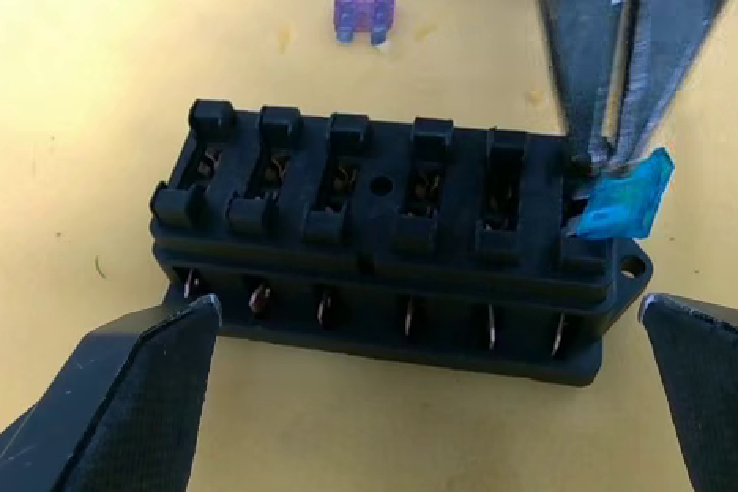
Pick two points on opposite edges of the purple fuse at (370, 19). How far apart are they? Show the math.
True size ≈ 1.9 cm
Endpoints: (333, 19), (395, 19)
Size in pixels = 395 - 333 = 62 px
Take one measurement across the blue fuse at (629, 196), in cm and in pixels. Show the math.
True size ≈ 1.7 cm
Endpoints: (603, 238), (662, 147)
Size in pixels = √((662 - 603)² + (238 - 147)²) = 108 px
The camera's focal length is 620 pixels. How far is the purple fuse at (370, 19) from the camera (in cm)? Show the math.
Distance from the camera = focal length · true size / size in pixels = 620 · 1.9 / 62 = 19.0 cm
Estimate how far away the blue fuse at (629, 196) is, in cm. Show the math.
Distance from the camera = focal length · true size / size in pixels = 620 · 1.7 / 108 = 9.8 cm
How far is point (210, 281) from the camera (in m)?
0.14
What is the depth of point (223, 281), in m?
0.14
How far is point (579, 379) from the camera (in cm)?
12.8
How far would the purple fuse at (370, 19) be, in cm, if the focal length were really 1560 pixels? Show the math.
Distance from the camera = focal length · true size / size in pixels = 1560 · 1.9 / 62 = 47.8 cm
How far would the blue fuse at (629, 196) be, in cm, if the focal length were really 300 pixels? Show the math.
Distance from the camera = focal length · true size / size in pixels = 300 · 1.7 / 108 = 4.7 cm
